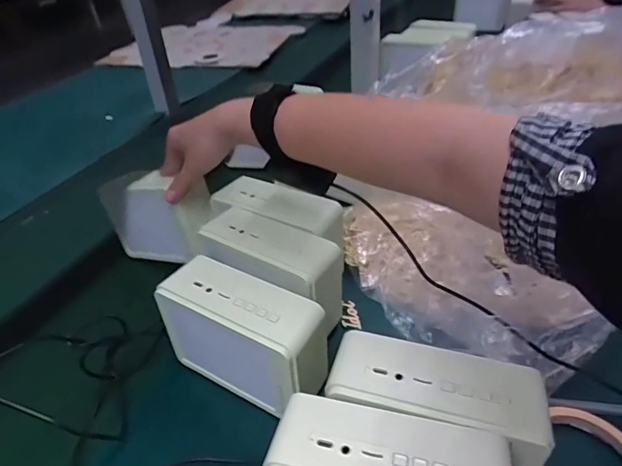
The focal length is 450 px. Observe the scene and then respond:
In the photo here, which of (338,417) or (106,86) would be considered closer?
(338,417)

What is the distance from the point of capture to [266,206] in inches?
18.15

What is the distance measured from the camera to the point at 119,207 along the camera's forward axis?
1.875 feet

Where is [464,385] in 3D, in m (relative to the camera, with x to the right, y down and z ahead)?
(0.100, 0.099, 0.290)

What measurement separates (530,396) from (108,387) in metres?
0.357

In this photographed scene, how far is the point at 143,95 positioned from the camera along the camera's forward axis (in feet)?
3.278

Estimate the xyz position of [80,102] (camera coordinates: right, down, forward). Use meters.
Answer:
(-0.489, -0.276, 0.950)

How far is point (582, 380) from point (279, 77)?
1042 millimetres

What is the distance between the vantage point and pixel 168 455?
1.259ft

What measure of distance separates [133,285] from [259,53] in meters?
0.944

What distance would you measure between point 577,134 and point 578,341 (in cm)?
23.5

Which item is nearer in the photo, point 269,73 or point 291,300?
point 291,300

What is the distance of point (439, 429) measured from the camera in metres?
0.269

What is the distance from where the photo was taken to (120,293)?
61.5 cm

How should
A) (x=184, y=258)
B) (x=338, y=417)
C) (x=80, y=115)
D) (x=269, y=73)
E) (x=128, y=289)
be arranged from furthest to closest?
1. (x=269, y=73)
2. (x=80, y=115)
3. (x=128, y=289)
4. (x=184, y=258)
5. (x=338, y=417)

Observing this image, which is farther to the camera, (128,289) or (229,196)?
(128,289)

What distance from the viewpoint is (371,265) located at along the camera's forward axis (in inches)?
20.14

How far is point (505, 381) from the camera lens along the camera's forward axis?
0.953 feet

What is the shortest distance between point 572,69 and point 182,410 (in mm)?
694

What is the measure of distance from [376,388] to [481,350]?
0.134 m

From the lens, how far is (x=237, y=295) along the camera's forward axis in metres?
0.362

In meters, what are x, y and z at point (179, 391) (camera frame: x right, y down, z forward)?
(-0.124, 0.149, 0.421)

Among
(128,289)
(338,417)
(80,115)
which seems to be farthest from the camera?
(80,115)
